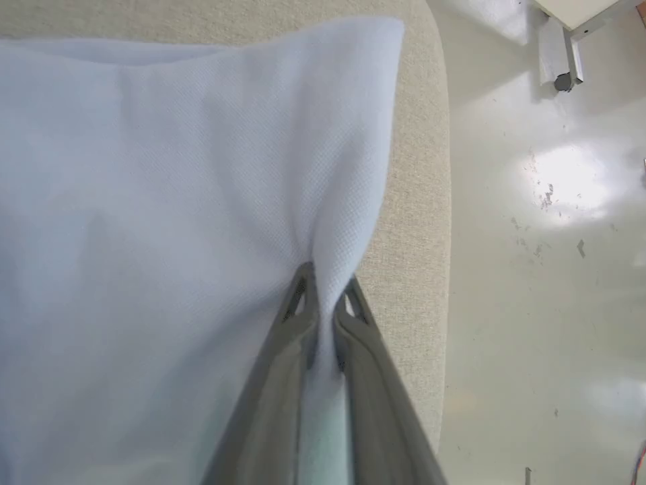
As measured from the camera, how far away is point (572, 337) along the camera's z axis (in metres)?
1.015

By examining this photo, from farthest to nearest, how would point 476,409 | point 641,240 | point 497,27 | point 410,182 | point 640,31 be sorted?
1. point 640,31
2. point 641,240
3. point 497,27
4. point 476,409
5. point 410,182

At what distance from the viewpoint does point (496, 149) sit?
0.937 meters

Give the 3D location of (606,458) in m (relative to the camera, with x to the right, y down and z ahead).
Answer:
(0.891, 0.677, 1.025)

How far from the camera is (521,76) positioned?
107.8 cm

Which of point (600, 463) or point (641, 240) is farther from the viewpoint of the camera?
point (641, 240)

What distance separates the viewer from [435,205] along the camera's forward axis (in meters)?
0.279

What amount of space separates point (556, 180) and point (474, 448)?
2.805ft

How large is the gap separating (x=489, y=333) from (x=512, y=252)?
247 mm

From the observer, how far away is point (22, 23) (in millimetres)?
139

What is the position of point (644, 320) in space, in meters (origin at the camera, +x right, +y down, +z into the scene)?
(1.213, 0.293, 1.245)

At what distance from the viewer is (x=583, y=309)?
1.064 meters

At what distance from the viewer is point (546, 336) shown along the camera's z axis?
960 millimetres

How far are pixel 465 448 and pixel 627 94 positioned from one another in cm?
166.8

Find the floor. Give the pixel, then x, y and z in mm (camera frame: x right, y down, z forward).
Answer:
(560, 182), at (776, -194, 1097)

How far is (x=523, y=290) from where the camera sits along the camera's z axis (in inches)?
37.09

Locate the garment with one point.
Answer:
(83, 202)

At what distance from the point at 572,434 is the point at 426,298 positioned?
1.080 m

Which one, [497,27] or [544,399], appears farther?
[497,27]
